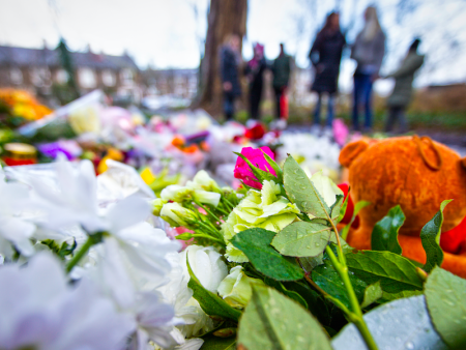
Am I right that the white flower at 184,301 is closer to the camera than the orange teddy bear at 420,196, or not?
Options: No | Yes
Yes

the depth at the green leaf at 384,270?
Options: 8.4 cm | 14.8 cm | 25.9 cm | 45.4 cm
25.9 cm

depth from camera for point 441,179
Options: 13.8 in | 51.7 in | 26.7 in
13.8 in

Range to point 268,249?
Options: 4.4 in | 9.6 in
9.6 in

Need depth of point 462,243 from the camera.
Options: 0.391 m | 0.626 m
0.391 m

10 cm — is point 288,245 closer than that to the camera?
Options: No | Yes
No

